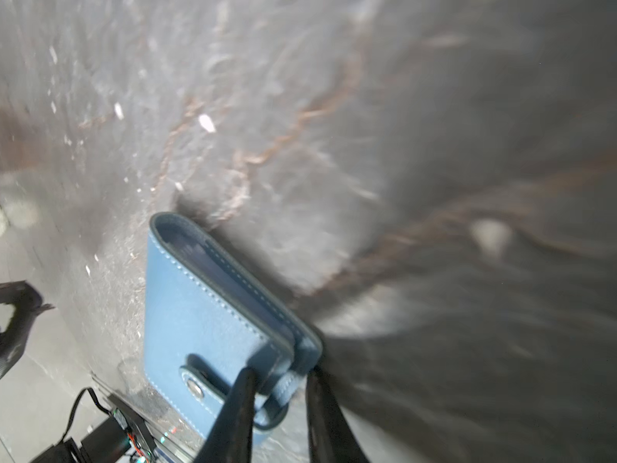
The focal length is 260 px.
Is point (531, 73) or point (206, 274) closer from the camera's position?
point (531, 73)

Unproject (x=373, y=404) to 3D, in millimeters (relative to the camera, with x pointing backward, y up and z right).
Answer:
(-83, -51, 20)

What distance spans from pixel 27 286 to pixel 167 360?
0.318 feet

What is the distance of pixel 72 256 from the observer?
25.2cm

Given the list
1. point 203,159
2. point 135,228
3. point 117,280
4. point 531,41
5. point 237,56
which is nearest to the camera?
point 531,41

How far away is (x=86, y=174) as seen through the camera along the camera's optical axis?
151mm

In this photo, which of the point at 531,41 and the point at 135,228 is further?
the point at 135,228

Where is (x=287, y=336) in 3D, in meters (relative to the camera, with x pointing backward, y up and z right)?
(-0.085, -0.032, -0.007)

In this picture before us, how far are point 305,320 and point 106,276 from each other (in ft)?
0.677

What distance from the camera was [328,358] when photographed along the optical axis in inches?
3.44

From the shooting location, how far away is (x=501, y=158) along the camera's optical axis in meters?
0.047

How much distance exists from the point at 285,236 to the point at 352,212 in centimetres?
2.4

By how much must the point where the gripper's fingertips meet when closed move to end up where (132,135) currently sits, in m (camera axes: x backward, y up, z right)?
(-0.012, 0.090, -0.066)

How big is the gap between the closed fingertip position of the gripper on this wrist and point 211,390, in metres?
0.032

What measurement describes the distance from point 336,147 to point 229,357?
7.8 centimetres

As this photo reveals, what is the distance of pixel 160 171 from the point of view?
104 mm

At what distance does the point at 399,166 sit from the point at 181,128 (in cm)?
7.4

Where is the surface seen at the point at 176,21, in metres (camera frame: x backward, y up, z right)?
(-0.072, 0.057, -0.038)

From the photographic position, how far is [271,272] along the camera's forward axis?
3.45 inches

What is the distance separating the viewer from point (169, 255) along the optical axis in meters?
0.089

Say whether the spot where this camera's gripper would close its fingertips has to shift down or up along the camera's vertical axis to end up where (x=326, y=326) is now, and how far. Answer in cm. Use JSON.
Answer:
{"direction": "up", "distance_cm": 2.3}

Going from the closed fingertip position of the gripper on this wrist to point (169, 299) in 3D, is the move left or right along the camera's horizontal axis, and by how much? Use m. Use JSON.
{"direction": "left", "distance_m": 0.046}

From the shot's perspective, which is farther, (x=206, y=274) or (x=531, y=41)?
(x=206, y=274)

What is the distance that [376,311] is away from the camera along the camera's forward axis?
2.78 inches

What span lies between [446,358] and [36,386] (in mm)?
879

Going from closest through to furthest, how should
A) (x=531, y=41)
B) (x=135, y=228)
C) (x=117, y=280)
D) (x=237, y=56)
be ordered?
(x=531, y=41) → (x=237, y=56) → (x=135, y=228) → (x=117, y=280)

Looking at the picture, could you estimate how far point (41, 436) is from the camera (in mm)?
532
